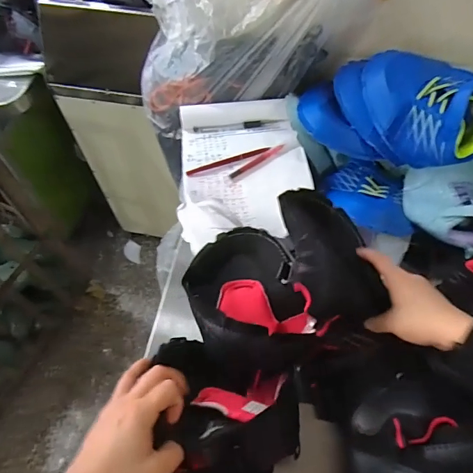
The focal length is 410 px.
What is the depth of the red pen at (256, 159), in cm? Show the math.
Edges: (229, 177), (285, 144)
Physical span across the line of sight ≈ 10.1 cm
Apparent span = sqrt((285 - 229)^2 + (177 - 144)^2) = 65 px
Distance = focal length * physical span / apparent span = 410 * 10.1 / 65 = 63.7 cm
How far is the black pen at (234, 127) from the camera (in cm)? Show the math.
Edges: (193, 127), (287, 121)
Physical span across the line of sight ≈ 15.9 cm
Apparent span = sqrt((287 - 193)^2 + (127 - 121)^2) = 94 px
Distance = focal length * physical span / apparent span = 410 * 15.9 / 94 = 69.4 cm
